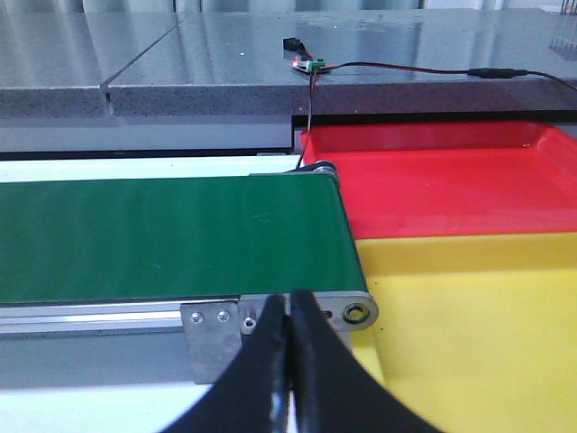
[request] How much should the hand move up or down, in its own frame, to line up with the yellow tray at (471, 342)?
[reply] Just 12.7 centimeters down.
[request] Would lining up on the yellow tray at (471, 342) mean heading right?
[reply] Yes.
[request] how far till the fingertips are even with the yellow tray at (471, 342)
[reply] The yellow tray at (471, 342) is 16.2 centimeters ahead.
